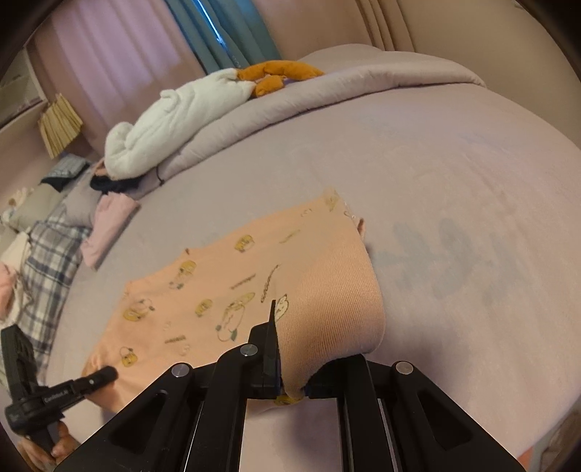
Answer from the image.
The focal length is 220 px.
Input: I want to know how far the point at 425,260 is from the camera.
1) 1.5 inches
2) 7.0 inches
3) 3.2 inches
4) 15.3 inches
Output: 2
Input: Measure the point at 125,255 to the point at 258,226, straight line.
1) 23.6 inches
2) 53.6 inches
3) 15.6 inches
4) 35.5 inches
Output: 3
Input: Calculate the distance from the point at 313,163 to the point at 439,134.
1) 52.8 inches
2) 9.0 inches
3) 29.2 inches
4) 16.2 inches
Output: 2
